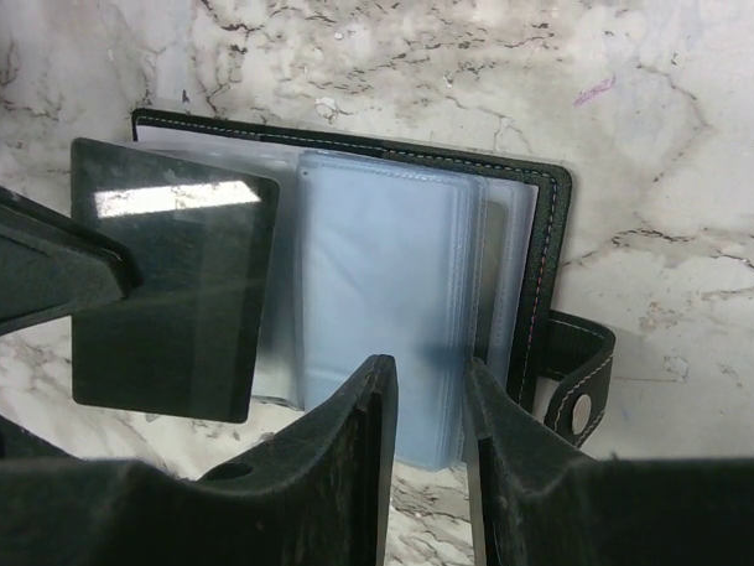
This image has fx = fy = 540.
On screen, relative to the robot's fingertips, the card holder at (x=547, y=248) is higher.
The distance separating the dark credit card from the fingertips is 80 mm.
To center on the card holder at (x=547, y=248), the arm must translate right.
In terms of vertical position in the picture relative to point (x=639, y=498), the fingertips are further up.
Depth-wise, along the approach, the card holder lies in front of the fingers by 24 mm.
